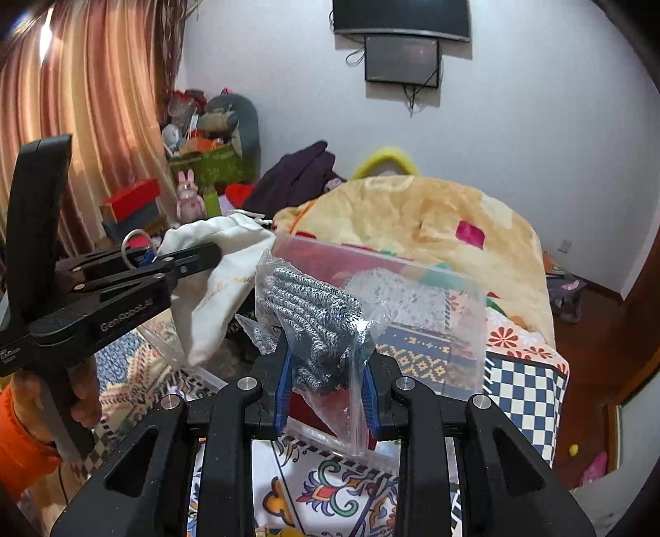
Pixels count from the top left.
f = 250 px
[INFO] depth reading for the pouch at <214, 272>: 17.8 cm.
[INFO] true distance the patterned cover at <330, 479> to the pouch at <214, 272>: 17.8 cm.
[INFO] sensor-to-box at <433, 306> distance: 22.4 cm.
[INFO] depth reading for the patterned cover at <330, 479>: 14.3 cm.
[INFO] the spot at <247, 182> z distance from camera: 168.7 cm.
